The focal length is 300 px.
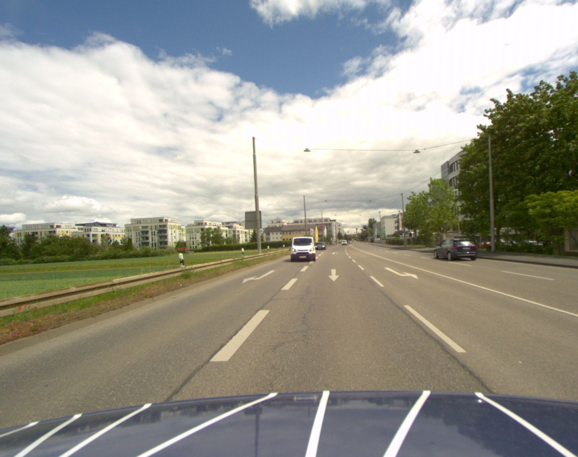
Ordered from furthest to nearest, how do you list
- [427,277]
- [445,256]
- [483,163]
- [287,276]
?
[483,163] → [445,256] → [287,276] → [427,277]

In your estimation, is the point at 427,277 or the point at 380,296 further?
the point at 427,277

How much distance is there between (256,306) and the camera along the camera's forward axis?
8036mm

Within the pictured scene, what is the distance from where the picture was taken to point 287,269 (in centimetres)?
1784

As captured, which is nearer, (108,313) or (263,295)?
(108,313)

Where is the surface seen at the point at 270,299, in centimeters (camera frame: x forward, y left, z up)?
(891, 49, -212)

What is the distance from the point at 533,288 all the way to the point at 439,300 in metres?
3.90

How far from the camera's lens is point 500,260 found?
17.5 meters

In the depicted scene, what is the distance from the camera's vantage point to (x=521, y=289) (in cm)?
837

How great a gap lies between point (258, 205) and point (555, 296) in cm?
2088

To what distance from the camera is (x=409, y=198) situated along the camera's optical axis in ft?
145

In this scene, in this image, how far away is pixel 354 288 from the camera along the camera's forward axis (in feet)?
33.5

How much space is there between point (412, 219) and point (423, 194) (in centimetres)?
399

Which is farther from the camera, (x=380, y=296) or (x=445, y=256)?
(x=445, y=256)

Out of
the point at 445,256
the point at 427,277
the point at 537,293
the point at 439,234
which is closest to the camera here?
the point at 537,293

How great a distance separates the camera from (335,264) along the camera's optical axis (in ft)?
67.1

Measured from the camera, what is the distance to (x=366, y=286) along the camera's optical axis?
10430mm

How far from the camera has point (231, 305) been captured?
830 centimetres

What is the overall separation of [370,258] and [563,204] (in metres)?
14.1

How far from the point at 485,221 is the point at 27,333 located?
104ft

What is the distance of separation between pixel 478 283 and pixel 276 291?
23.3 ft

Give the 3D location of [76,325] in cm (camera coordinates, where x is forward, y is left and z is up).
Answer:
(624, 403, -188)

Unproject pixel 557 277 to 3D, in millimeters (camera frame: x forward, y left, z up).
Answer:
(10414, -10653, -1903)
